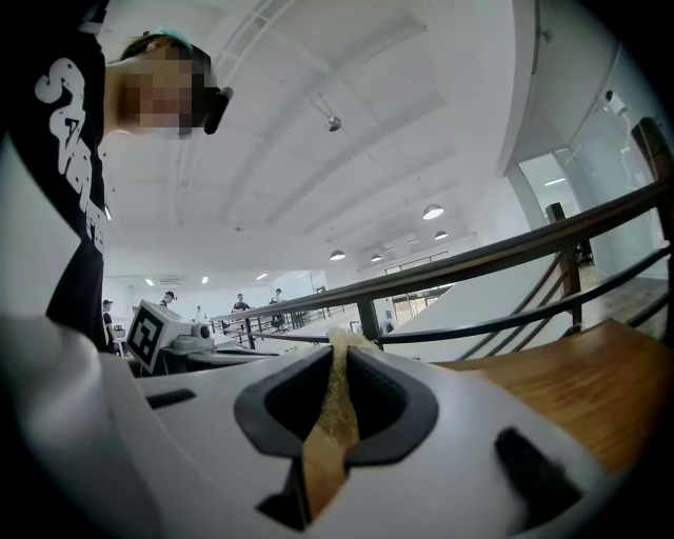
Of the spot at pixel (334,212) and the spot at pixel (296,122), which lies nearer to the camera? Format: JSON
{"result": "spot at pixel (296,122)"}

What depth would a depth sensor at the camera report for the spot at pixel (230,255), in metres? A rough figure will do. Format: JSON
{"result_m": 3.9}

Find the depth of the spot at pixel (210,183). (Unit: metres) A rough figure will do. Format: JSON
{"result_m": 2.4}

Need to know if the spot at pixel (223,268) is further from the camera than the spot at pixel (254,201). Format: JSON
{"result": true}

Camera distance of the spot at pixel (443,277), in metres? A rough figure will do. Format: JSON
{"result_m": 0.4}

